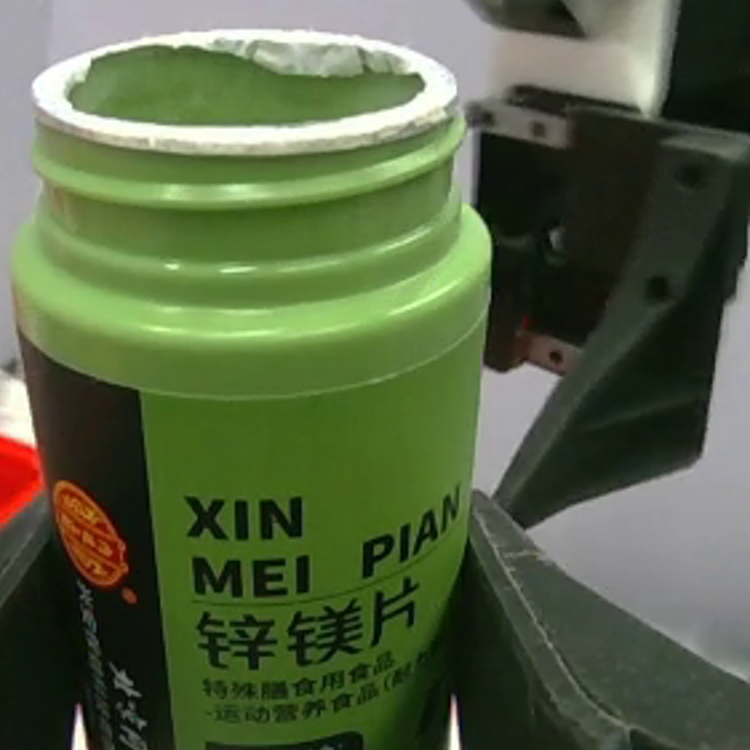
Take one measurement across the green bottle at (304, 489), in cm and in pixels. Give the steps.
Real size ≈ 4.4 cm
Endpoints: (49, 489), (468, 489)
Apparent size = 468 − 49 = 419 px
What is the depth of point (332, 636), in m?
0.107
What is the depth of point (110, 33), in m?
0.880
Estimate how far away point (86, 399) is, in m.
0.095
